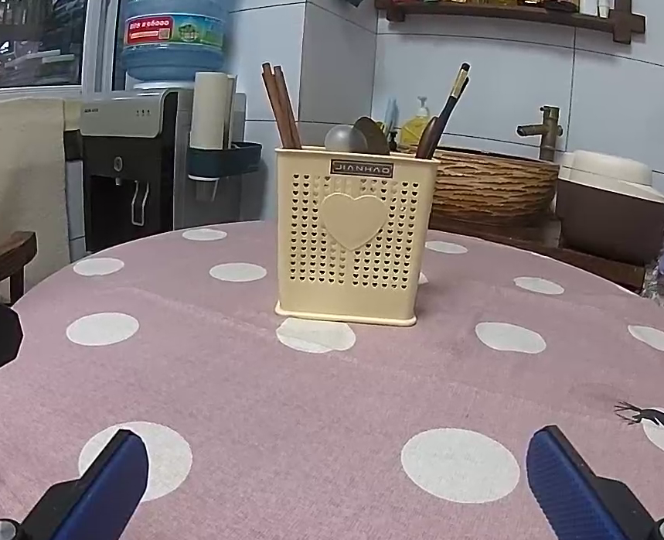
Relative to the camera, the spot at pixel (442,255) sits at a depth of 0.687 meters.
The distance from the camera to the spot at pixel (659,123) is 1.009 meters.
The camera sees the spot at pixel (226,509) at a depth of 0.209 meters.
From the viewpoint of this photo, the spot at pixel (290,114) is 0.450 meters away.
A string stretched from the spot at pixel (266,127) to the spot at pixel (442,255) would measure 0.639 meters.
